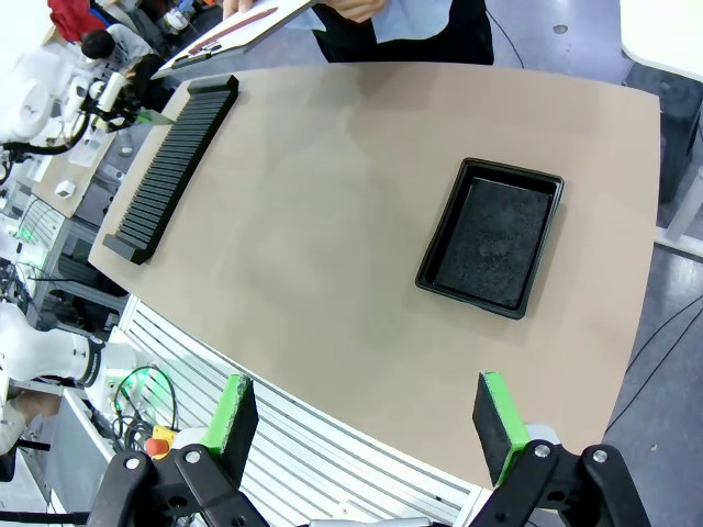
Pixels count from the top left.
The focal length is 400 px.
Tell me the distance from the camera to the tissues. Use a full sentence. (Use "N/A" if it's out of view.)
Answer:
N/A
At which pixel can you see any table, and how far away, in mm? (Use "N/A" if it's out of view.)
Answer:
(330, 220), 606 millimeters
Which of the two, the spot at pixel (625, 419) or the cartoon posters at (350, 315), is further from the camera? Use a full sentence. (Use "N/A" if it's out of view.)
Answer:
N/A
